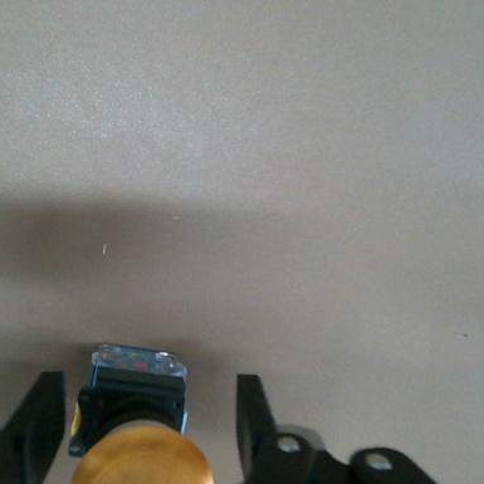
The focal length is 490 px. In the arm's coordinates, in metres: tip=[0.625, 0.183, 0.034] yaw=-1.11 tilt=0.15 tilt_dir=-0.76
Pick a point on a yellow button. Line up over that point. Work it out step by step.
Yellow button: pixel (141, 473)
Spot straight below the gripper: (153, 400)
Offset right in the image: about -0.006 m
Offset up in the image: about -0.004 m
Image right, in the arm's axes = (cos(yaw), sin(yaw)) = (cos(-1.11), sin(-1.11)) = (0.445, -0.896)
Image up, in the arm's axes = (-sin(yaw), cos(yaw)) = (0.896, 0.445)
Move = offset right * image right + offset up * image up = -0.006 * (0.445, -0.896) + (-0.004) * (0.896, 0.445) = (-0.006, 0.004) m
Target = tip + move = (0.625, 0.183) + (-0.006, 0.004) = (0.619, 0.187) m
Distance to move = sqrt((-0.006)^2 + 0.004^2) = 0.007 m
Lined up already (within 0.02 m)? 0.007 < 0.02, so yes
